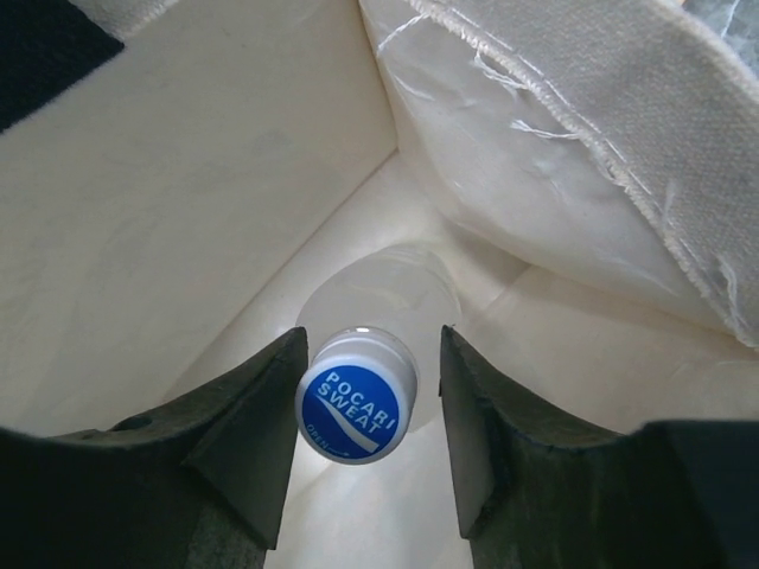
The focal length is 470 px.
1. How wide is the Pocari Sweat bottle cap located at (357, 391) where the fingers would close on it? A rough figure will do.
Roughly 3 cm.
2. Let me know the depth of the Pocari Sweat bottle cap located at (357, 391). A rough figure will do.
Approximately 12 cm.
